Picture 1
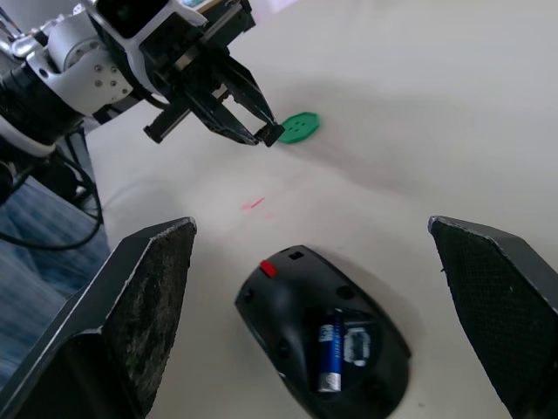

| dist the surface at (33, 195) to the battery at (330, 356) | 0.96 metres. |
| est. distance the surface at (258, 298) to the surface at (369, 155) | 0.15 metres. |
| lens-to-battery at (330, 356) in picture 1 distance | 0.15 metres. |
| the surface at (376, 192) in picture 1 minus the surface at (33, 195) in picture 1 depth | -0.62 metres. |
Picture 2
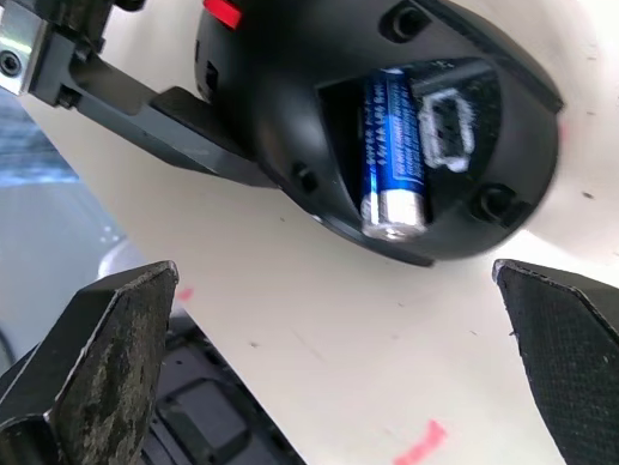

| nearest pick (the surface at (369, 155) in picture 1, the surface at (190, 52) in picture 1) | The surface at (190, 52) in picture 1. |
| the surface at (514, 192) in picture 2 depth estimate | 0.11 metres. |
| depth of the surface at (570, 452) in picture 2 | 0.08 metres. |
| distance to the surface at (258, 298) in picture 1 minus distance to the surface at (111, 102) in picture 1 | -0.10 metres. |
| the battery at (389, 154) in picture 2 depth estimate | 0.11 metres. |
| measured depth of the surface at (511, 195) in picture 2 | 0.11 metres. |
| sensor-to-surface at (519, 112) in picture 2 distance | 0.10 metres. |
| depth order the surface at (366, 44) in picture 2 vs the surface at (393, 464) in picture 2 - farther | The surface at (393, 464) in picture 2. |
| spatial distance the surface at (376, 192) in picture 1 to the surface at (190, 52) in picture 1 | 0.15 metres. |
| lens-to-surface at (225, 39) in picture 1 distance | 0.22 metres. |
